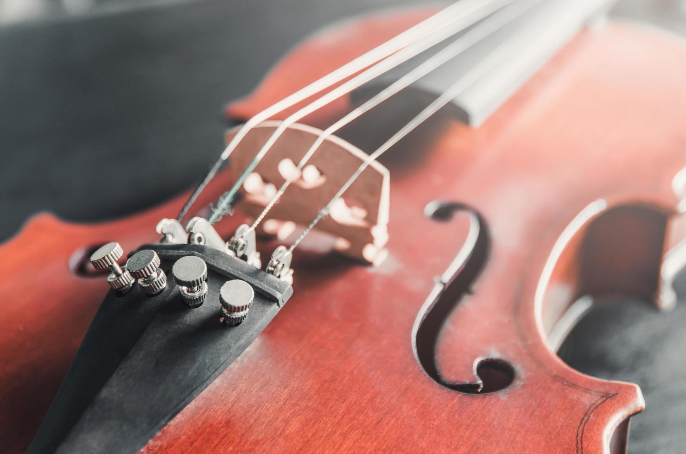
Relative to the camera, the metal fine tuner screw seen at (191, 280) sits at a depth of 14.9 centimetres.
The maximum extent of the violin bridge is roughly 4.3 centimetres.
